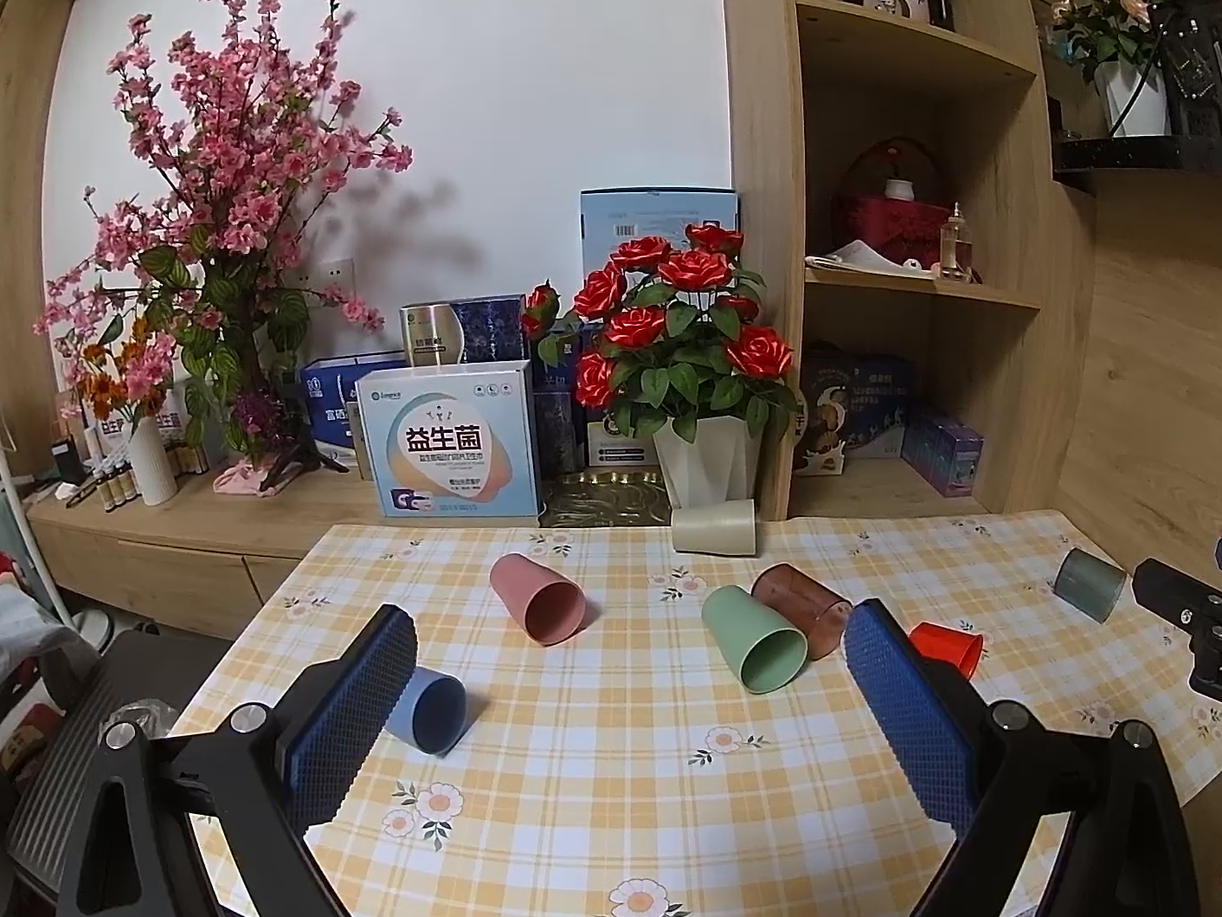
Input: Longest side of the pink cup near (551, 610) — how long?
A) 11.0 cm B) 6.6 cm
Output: A
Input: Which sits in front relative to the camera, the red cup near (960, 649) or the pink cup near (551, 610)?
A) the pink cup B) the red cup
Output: B
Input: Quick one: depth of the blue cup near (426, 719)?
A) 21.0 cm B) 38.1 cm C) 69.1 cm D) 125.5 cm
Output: B
